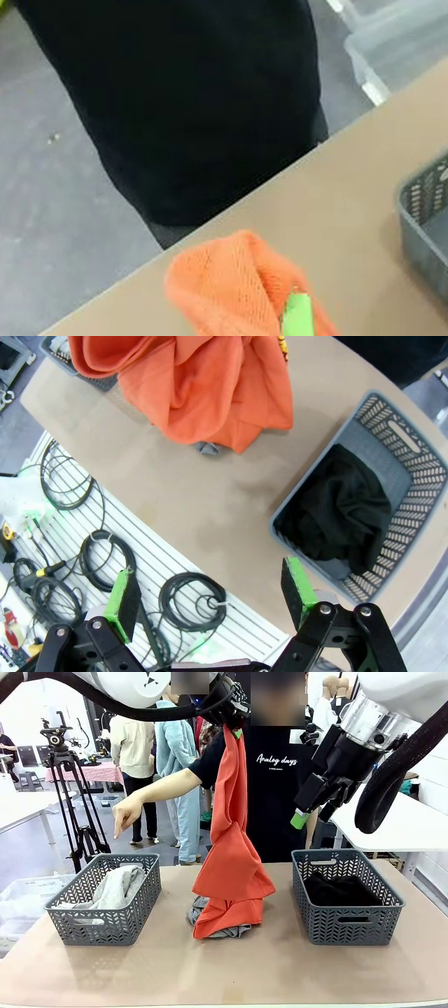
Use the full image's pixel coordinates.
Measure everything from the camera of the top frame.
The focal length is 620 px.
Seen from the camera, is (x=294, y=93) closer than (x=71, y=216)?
Yes

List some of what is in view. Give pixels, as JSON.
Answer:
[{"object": "orange cloth", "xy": [227, 282]}]

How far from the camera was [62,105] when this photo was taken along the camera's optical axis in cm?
205.6

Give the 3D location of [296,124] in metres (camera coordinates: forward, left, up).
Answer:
(0.807, -0.094, 0.057)

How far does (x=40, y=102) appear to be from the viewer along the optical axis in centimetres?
208.5

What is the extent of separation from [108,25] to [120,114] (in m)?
0.133

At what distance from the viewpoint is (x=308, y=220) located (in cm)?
71.8

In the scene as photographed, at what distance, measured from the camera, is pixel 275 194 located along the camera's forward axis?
74.3cm

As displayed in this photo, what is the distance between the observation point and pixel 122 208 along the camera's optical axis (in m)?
1.809

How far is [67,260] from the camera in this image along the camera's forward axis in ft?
5.817

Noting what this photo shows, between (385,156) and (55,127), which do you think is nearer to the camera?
(385,156)

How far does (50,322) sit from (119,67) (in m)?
1.267

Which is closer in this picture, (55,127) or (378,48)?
(378,48)

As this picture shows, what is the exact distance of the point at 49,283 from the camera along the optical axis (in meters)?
1.744

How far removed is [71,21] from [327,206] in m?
0.361

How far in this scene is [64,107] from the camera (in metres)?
2.050

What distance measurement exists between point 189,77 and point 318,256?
9.68 inches

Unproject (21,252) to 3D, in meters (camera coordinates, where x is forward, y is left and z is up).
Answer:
(1.818, 0.615, -0.260)
